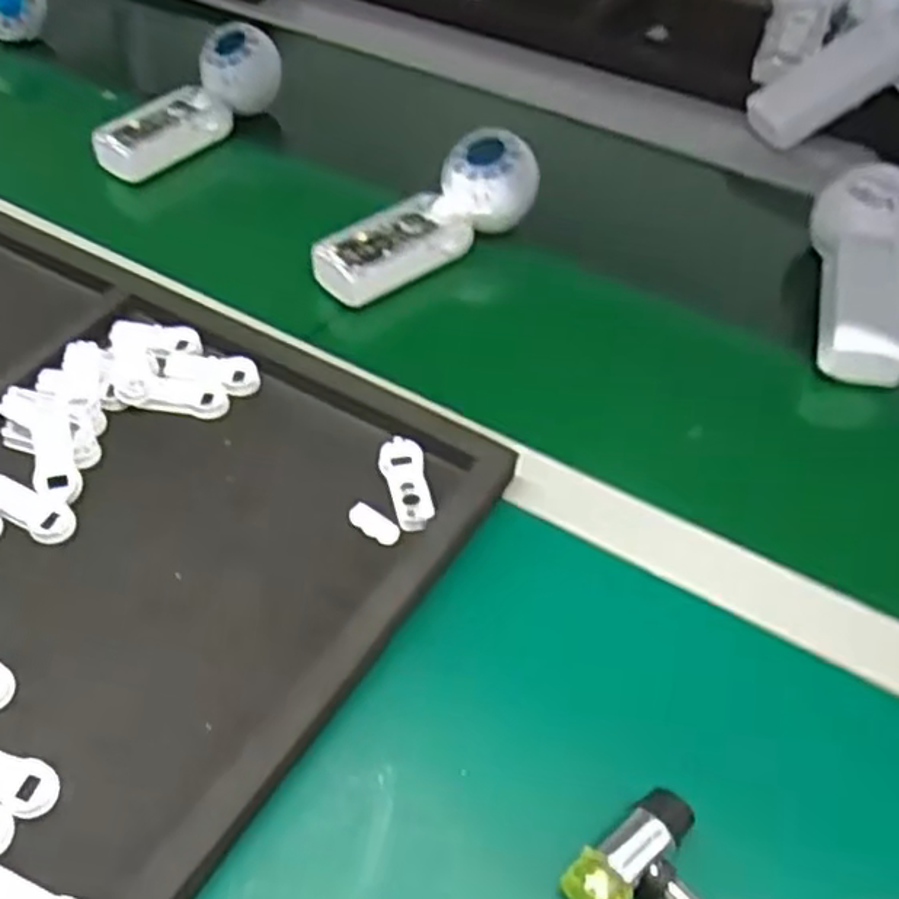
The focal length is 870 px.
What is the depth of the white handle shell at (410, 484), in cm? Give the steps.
Edges: (395, 436), (415, 532)
True size ≈ 5.3 cm
Size in pixels = √((415 - 395)² + (532 - 436)²) = 98 px
Distance from the camera = focal length × true size / size in pixels = 870 × 5.3 / 98 = 47.1 cm
